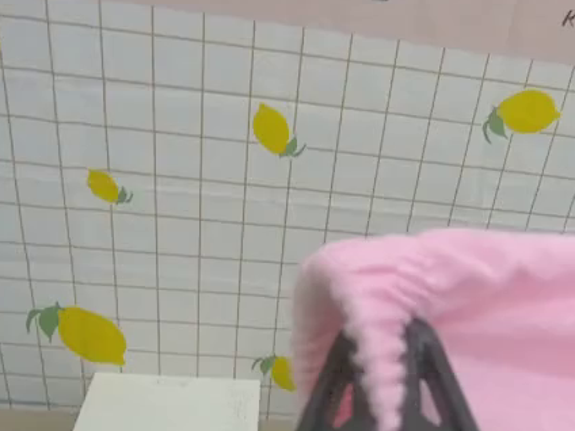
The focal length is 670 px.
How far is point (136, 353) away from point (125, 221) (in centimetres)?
19.3

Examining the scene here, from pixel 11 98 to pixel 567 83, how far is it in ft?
1.92

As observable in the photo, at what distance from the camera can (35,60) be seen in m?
0.71

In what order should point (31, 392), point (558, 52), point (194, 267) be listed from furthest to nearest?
point (31, 392)
point (194, 267)
point (558, 52)

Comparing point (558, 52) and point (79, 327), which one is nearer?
point (558, 52)

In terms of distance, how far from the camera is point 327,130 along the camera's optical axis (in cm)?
74.9

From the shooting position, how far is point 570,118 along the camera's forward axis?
29.21 inches

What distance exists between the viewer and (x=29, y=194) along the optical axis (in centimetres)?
77.9

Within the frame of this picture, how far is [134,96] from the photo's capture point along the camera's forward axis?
0.73 metres

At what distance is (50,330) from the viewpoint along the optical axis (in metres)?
0.86

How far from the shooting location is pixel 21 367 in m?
0.89

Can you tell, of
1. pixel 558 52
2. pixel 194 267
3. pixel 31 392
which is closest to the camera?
pixel 558 52

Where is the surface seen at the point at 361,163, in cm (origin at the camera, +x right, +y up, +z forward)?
(8.3, 5.9, 76.5)

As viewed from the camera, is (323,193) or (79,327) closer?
(323,193)

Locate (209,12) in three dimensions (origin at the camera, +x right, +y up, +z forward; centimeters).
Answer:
(-7.5, 19.7, 69.4)

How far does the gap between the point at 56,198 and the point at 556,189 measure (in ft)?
1.89

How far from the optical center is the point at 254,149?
0.76 metres

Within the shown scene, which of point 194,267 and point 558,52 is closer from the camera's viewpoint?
point 558,52

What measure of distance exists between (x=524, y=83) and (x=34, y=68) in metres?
0.51

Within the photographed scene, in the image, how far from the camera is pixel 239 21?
27.48 inches

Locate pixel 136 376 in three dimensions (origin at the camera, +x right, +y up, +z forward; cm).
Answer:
(-20.2, -21.5, 90.0)

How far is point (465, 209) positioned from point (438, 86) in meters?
0.15

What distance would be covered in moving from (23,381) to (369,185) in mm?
526
